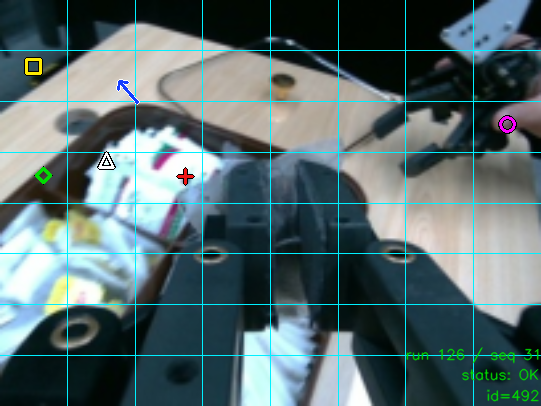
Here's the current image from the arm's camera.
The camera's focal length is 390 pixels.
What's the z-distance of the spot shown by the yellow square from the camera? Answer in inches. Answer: 62.4
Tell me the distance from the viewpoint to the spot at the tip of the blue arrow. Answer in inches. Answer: 19.7
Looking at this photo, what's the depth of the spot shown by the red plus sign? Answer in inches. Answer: 13.2
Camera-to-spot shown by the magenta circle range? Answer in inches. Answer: 13.9
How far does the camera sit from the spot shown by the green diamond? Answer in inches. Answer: 12.0
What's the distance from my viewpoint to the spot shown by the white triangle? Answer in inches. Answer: 13.7
